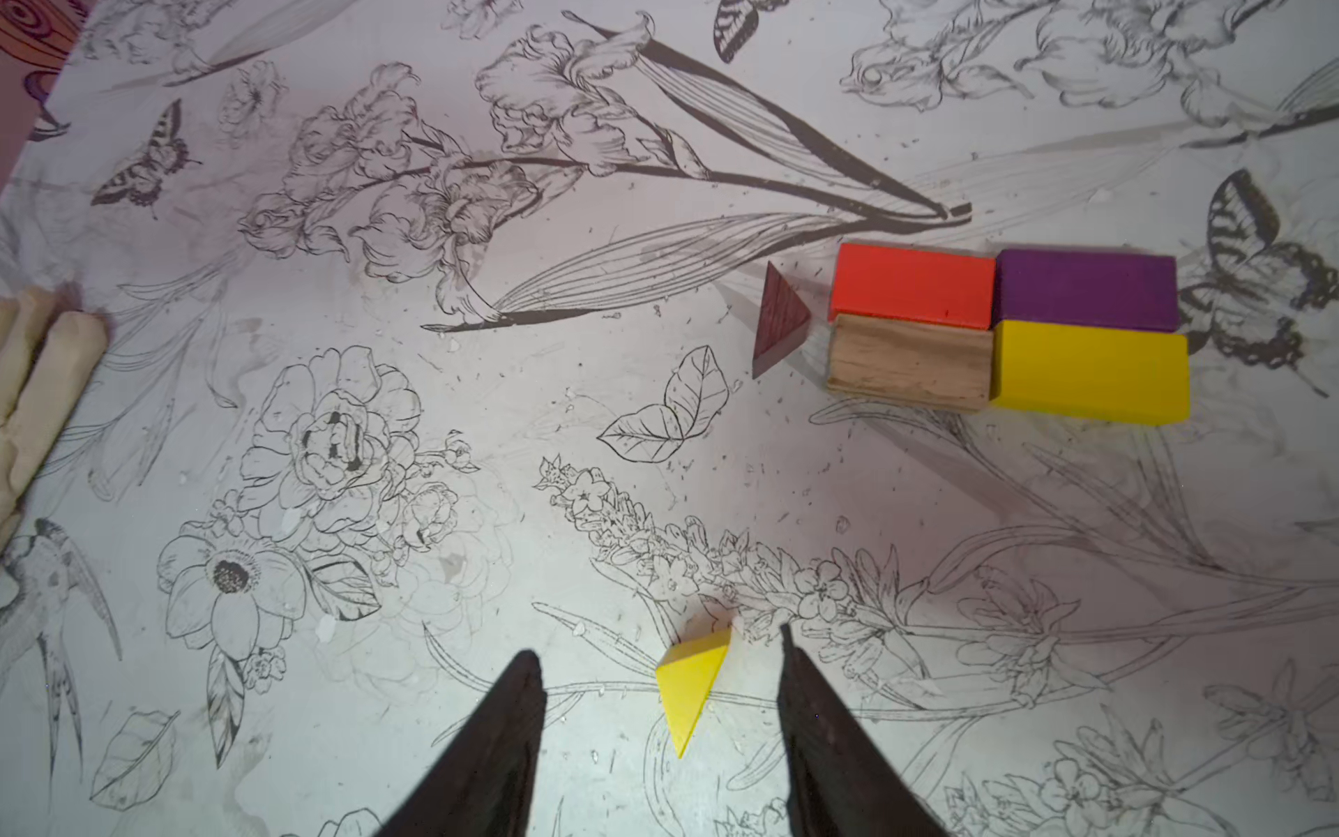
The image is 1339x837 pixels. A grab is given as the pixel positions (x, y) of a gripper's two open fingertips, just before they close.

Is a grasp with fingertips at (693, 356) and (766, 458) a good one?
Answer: No

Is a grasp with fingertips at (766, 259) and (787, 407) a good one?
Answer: Yes

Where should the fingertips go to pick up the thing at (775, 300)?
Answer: [[734, 329], [829, 342]]

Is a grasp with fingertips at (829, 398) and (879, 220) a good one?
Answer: No

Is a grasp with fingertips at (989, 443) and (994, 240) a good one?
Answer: Yes

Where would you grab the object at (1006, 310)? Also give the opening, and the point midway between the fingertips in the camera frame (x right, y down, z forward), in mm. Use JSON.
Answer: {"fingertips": [[981, 444], [983, 239]], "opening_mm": 85, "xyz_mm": [137, -29, 198]}

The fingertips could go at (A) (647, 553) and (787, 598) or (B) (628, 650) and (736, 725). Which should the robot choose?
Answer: B

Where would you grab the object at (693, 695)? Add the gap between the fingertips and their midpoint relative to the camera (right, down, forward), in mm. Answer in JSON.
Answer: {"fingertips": [[644, 640], [736, 698]], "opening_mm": 42, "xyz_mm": [13, 97, 190]}

